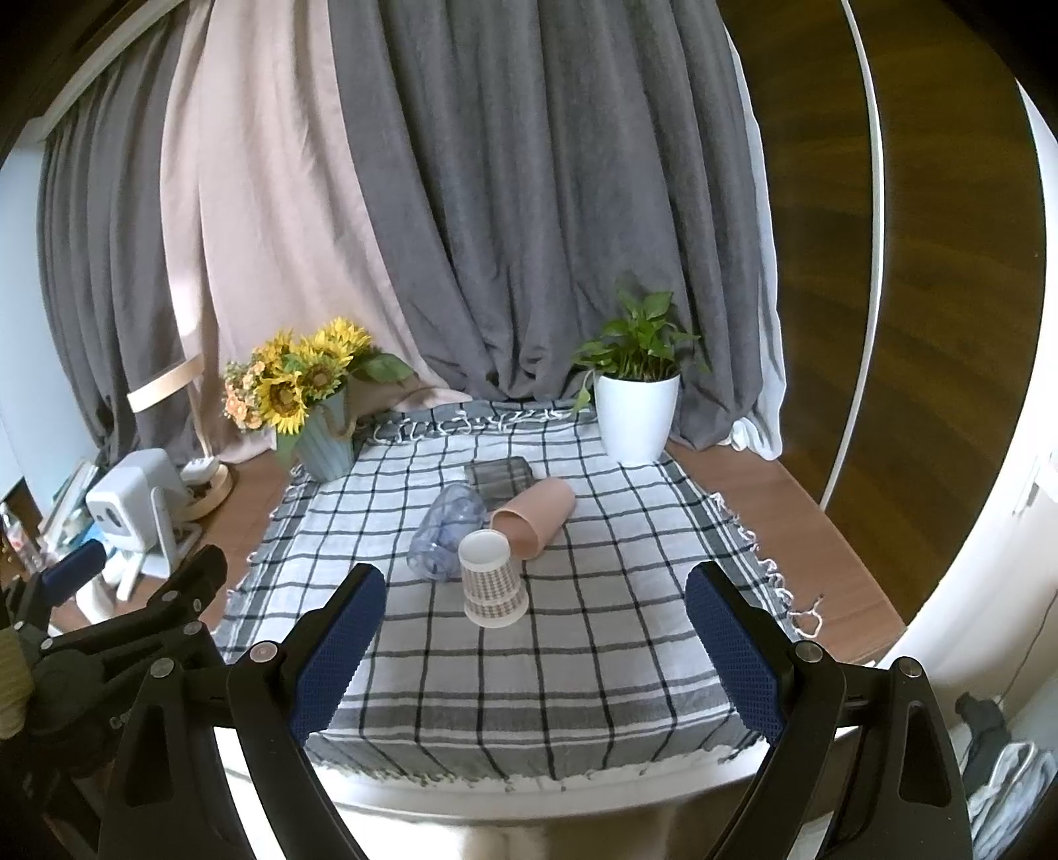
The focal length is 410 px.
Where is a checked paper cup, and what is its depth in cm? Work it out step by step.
Pixel: (494, 593)
Endpoints: (462, 581), (519, 575)
Apparent size = √((519 - 462)² + (581 - 575)²) = 57 px
Real size ≈ 5.8 cm
Depth = focal length × real size / apparent size = 410 × 5.8 / 57 = 41.7 cm
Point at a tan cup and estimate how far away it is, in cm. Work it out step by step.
Pixel: (537, 512)
Endpoints: (521, 493), (553, 536)
Apparent size = √((553 - 521)² + (536 - 493)²) = 54 px
Real size ≈ 6.6 cm
Depth = focal length × real size / apparent size = 410 × 6.6 / 54 = 50.1 cm
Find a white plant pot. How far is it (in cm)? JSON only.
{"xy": [637, 413], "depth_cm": 60.3}
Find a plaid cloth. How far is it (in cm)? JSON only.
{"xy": [604, 676], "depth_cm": 35.1}
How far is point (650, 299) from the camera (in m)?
0.596
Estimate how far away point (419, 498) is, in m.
0.621
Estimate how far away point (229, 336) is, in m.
0.632
